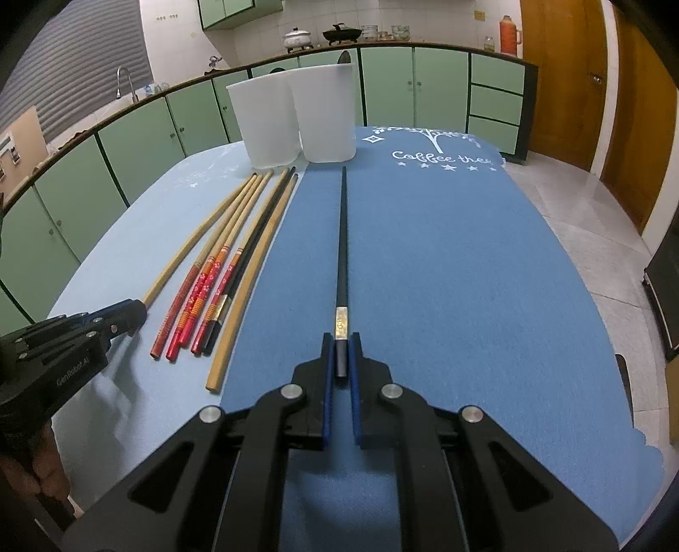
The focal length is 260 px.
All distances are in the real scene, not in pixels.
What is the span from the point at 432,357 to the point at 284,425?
0.086 metres

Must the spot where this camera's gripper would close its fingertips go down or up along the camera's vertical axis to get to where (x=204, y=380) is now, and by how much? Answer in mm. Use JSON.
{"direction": "down", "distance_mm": 21}

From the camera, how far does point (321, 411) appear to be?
70mm

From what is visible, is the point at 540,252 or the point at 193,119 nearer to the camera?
the point at 540,252

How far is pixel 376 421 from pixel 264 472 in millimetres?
36

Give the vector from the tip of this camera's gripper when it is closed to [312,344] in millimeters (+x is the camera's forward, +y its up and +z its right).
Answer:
(7, 1, -16)

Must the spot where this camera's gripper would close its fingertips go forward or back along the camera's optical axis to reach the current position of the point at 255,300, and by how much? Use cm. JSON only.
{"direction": "forward", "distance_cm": 3.1}

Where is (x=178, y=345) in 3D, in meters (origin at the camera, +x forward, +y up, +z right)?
(0.138, -0.043, -0.103)

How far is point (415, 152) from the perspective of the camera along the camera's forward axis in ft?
0.990

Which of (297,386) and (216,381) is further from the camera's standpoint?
(216,381)

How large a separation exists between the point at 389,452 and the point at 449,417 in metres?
0.045

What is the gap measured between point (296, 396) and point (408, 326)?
0.269 feet

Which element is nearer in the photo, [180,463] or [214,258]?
[180,463]

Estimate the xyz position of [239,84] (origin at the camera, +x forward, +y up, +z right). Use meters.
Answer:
(0.220, 0.221, -0.116)

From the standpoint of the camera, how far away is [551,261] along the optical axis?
0.156 m

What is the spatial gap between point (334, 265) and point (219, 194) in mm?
200

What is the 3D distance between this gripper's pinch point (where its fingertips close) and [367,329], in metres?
0.019

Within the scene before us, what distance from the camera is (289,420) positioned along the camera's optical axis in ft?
0.221

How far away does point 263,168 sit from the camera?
31.3cm

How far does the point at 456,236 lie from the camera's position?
0.602 feet

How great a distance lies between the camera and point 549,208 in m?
1.054

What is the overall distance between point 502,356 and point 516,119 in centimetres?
188.5

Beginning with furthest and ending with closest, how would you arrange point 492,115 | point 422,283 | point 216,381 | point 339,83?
1. point 492,115
2. point 339,83
3. point 422,283
4. point 216,381

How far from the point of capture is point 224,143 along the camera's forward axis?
1.630 m

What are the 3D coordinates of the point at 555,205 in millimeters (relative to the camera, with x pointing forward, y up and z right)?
(1072, 418, 1237)

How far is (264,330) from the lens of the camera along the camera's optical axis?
145 mm

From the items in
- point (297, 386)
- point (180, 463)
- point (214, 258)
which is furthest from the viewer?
point (214, 258)
